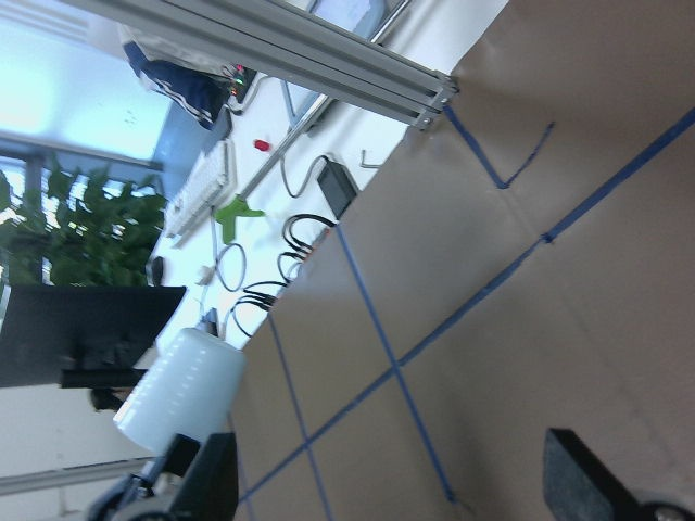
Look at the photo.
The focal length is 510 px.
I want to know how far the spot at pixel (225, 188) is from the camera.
48.8 in or so.
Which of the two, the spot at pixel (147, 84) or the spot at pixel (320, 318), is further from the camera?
The more distant is the spot at pixel (147, 84).
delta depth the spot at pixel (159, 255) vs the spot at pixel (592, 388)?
Estimated 47.8 in.
